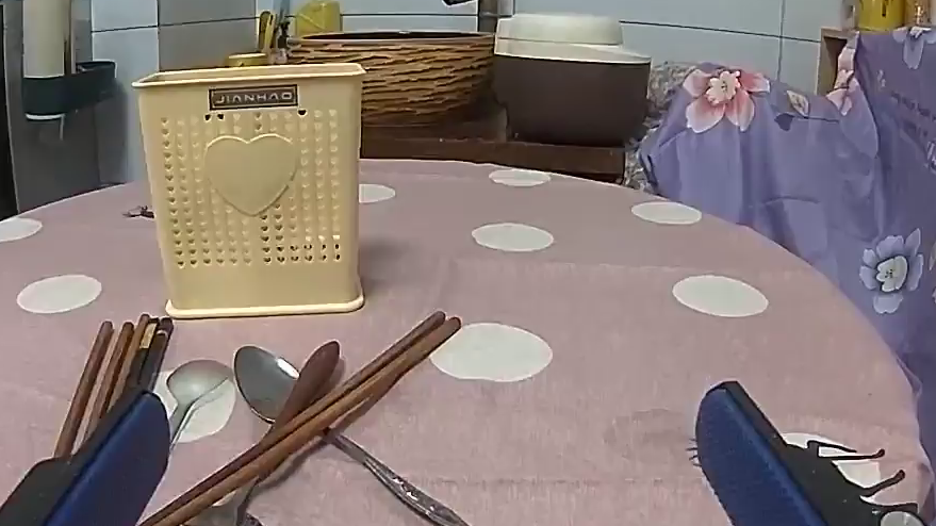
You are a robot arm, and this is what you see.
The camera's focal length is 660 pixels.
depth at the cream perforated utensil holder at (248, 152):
0.381 m
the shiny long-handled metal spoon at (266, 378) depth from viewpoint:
0.321 m
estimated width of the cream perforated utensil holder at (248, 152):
0.130 m
